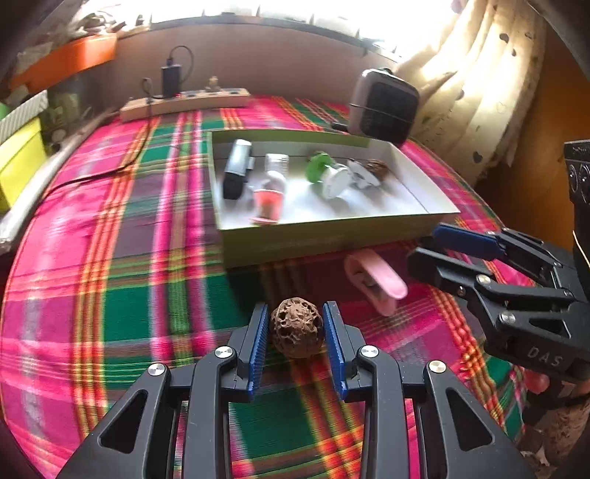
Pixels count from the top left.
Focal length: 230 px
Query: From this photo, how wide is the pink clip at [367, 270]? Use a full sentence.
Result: The width of the pink clip at [367, 270] is 1.0 in.
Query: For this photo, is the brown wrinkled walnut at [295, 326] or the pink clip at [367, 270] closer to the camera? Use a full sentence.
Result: Of the brown wrinkled walnut at [295, 326] and the pink clip at [367, 270], the shallower in depth is the brown wrinkled walnut.
